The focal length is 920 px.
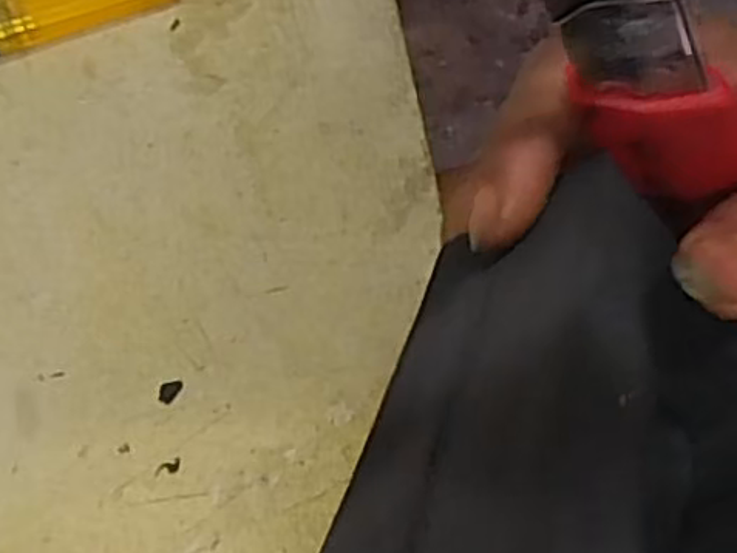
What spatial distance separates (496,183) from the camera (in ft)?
0.534

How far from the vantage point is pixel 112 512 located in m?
0.258

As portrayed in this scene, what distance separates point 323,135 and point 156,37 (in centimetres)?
6.9

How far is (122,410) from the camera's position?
26.8 cm

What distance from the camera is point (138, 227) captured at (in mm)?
288

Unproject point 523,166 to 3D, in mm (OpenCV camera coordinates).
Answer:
(28, -20, 163)

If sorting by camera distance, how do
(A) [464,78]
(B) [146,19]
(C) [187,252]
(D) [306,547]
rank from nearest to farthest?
(D) [306,547]
(C) [187,252]
(B) [146,19]
(A) [464,78]

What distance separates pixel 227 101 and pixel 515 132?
0.161 metres

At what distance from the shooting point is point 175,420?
26.7 cm

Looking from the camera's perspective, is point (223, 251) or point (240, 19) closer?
point (223, 251)

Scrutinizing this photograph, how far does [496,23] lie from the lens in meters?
1.166

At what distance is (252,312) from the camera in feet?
0.920

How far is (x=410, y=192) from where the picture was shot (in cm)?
29.6

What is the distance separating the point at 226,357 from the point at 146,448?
0.115ft

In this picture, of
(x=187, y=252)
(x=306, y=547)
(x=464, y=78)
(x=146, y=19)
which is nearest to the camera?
(x=306, y=547)

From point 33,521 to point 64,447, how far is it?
22mm

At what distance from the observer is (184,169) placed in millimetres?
296

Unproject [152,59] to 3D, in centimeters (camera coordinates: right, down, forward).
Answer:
(-7.4, -7.4, 31.1)

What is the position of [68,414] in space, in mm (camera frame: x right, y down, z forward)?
(-87, 40, 267)

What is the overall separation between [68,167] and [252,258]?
6.8 cm

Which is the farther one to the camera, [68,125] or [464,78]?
[464,78]

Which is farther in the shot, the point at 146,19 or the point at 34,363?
the point at 146,19

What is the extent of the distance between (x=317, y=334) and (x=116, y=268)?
66 mm
